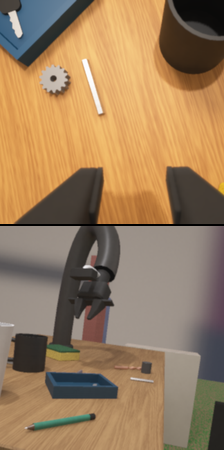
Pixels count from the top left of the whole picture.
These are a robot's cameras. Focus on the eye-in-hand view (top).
Self-check: in my camera frame, up or down to aim at the mug?
=> up
How far do I shift left or right to line up with the driver bit at (92, 87) (centimeters)? Leave out the unit. Count right as positive.
=> -4.1
Along the gripper's pointing direction, would the gear lie beyond a 7 cm advance? Return a boolean.
=> true
Should the TCP slide left or right to align with the mug?
=> right
